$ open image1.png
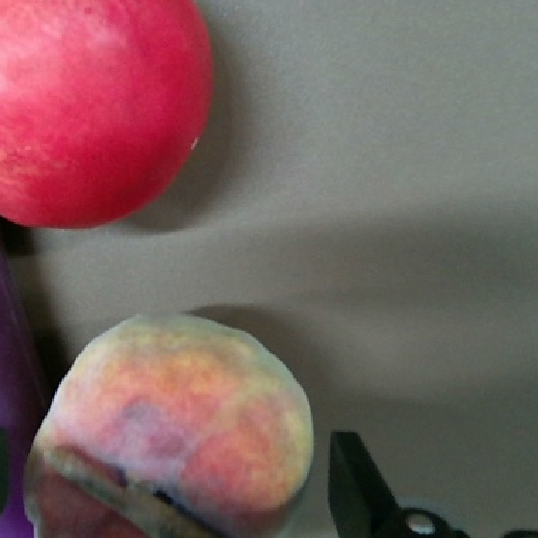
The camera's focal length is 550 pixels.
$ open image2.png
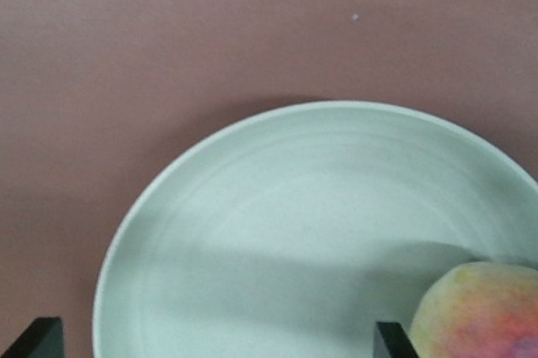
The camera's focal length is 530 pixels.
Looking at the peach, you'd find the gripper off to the left in this shot.
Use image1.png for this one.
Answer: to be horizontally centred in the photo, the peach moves right.
